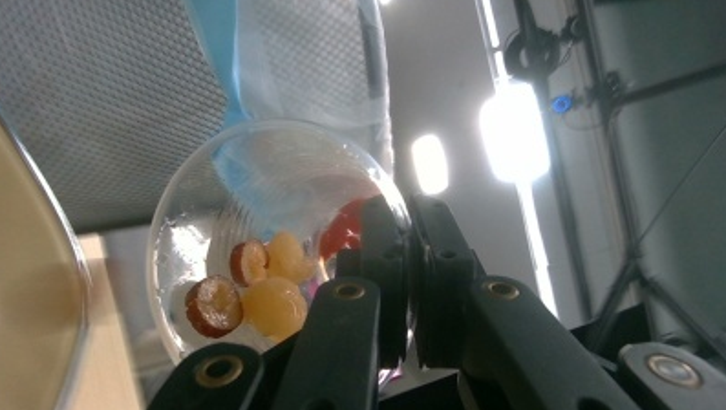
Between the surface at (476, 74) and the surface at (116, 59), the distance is 7.5 feet.
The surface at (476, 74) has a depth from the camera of 7.3 feet.
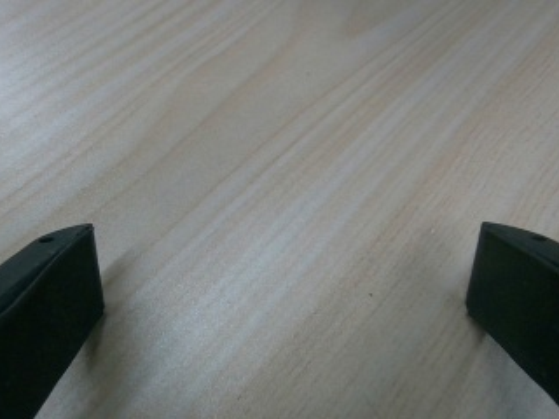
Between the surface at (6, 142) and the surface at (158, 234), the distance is 0.2 feet.
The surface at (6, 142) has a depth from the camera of 0.4 feet.
